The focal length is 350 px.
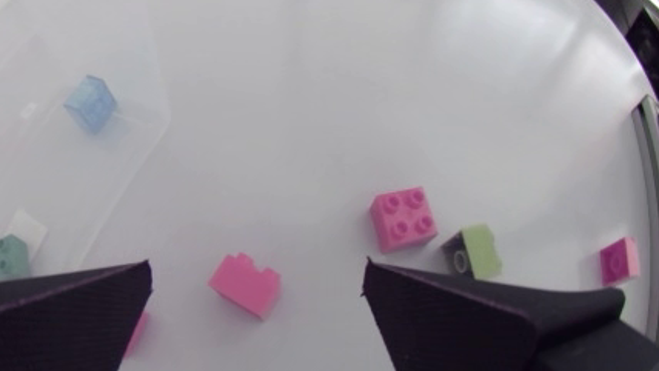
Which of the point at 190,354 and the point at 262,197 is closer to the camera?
the point at 190,354

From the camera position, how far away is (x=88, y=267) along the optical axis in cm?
17.9

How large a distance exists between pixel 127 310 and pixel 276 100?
0.198 metres

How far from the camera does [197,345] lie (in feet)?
0.561

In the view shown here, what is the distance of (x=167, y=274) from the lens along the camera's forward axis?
0.611ft

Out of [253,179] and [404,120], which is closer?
[253,179]

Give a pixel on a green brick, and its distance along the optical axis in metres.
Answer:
(5, 256), 0.149 metres

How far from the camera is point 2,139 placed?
0.686 ft

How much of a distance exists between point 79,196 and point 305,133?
16.8 cm

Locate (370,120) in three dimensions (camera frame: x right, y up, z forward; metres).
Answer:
(0.031, 0.047, 0.251)

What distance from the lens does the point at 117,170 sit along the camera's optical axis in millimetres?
211

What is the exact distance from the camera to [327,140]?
23.9 centimetres

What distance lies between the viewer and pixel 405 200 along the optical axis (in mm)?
205

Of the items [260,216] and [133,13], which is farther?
[133,13]

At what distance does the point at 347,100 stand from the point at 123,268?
0.209 meters

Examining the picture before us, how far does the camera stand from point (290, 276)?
196 mm

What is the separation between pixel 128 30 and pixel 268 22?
141 mm

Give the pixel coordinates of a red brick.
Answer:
(136, 333)

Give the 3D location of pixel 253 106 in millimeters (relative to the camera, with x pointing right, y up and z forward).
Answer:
(-55, 58, 246)
